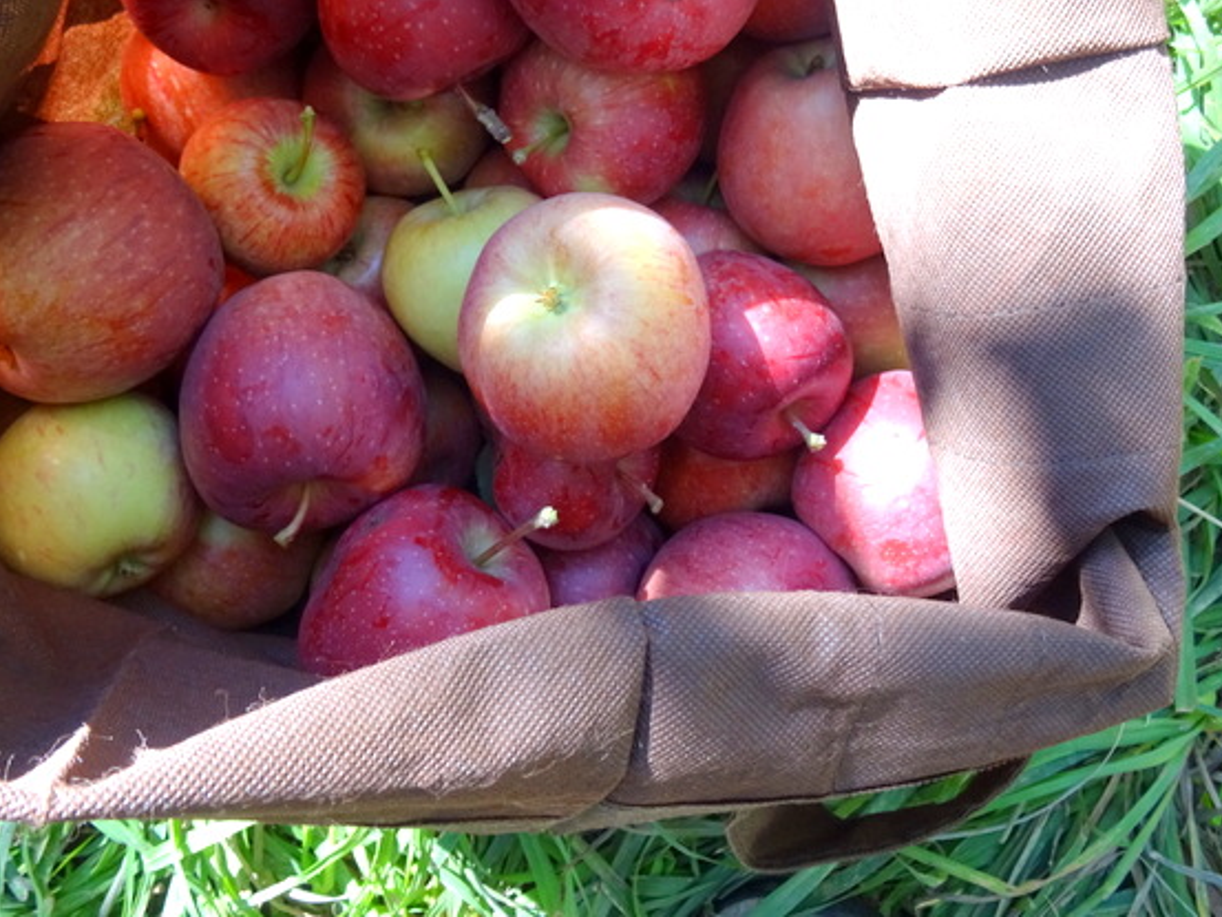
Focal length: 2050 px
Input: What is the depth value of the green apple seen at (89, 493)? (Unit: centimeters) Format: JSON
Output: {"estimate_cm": 56.0}
